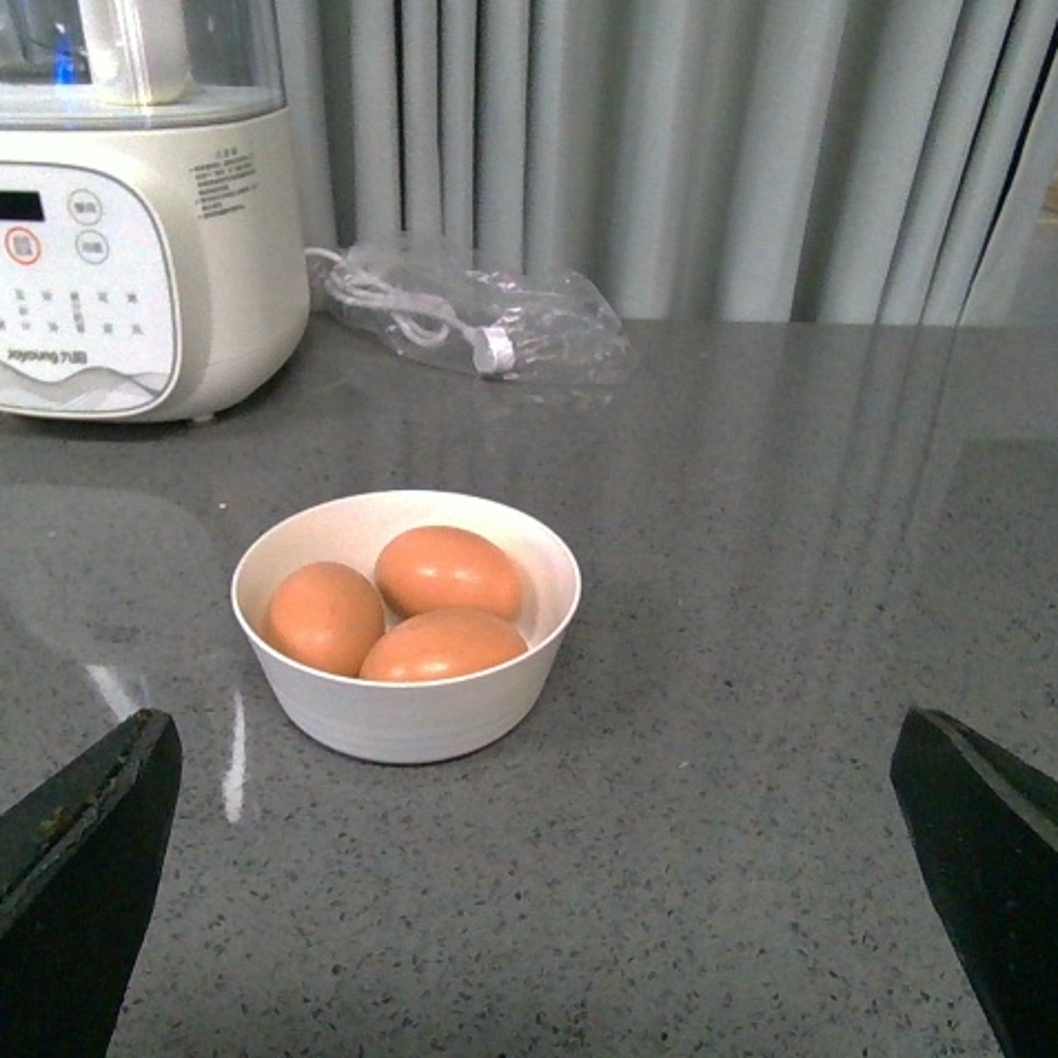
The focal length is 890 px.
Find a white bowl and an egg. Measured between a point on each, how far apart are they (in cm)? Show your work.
White bowl: at (364, 719), depth ≈ 26.9 cm
Egg: at (324, 619), depth ≈ 29.4 cm
Offset across the image ≈ 3.2 cm
Depth offset = 29.4 - 26.9 = 2.5 cm
Distance = √(offset across the image² + depth offset²) = √(3.2² + 2.5²) = 4.1 cm
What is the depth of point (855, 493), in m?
0.46
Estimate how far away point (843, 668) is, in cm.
33.3
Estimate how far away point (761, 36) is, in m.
0.63
